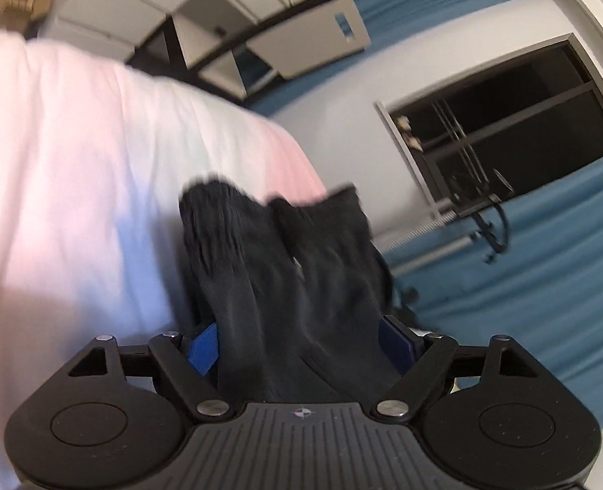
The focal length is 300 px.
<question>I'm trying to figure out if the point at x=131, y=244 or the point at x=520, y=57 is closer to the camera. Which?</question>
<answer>point at x=131, y=244</answer>
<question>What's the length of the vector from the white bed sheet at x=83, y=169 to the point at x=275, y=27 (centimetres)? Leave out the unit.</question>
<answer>78.9</answer>
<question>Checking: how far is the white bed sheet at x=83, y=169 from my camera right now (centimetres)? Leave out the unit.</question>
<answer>15.9</answer>
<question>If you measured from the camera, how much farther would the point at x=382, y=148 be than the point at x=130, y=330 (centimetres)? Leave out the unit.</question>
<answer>129.2</answer>
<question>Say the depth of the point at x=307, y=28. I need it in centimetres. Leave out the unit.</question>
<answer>73.9</answer>
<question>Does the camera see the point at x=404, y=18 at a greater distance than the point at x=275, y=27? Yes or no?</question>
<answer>Yes.</answer>
